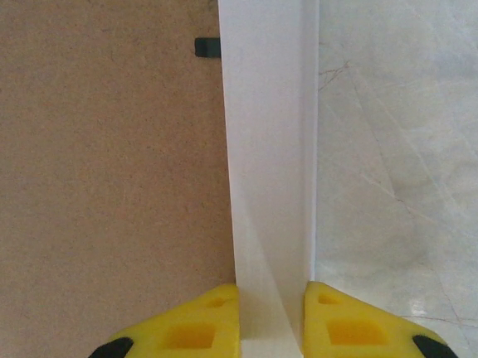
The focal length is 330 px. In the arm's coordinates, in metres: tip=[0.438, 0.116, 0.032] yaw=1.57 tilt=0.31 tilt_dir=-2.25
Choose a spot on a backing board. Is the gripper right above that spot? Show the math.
Backing board: pixel (109, 163)
Going straight down, the gripper lands at: (266, 302)
Error right in the image ≈ -0.060 m
Error up in the image ≈ 0.035 m
Image right, in the arm's axes = (cos(yaw), sin(yaw)) = (cos(1.57), sin(1.57)) = (0.001, 1.000)
Image up, in the arm's axes = (-sin(yaw), cos(yaw)) = (-1.000, 0.001)
Move = error right × image right + error up × image up = -0.060 × (0.001, 1.000) + 0.035 × (-1.000, 0.001) = (-0.035, -0.060) m
Goal = tip + move = (0.438, 0.116) + (-0.035, -0.060) = (0.403, 0.056) m
Length of the move = √((-0.035)² + (-0.060)²) = 0.069 m
Lined up (within 0.02 m)? 0.069 ≥ 0.02, so no
